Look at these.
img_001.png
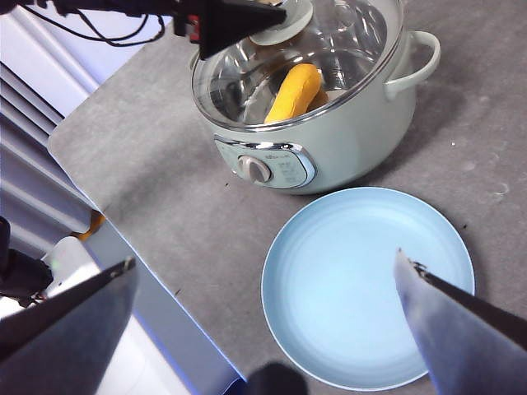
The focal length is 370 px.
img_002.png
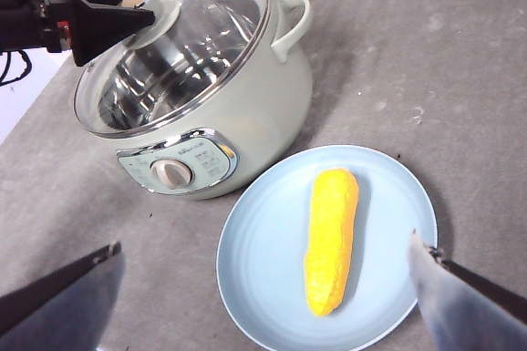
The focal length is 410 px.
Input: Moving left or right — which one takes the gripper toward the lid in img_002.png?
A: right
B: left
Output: B
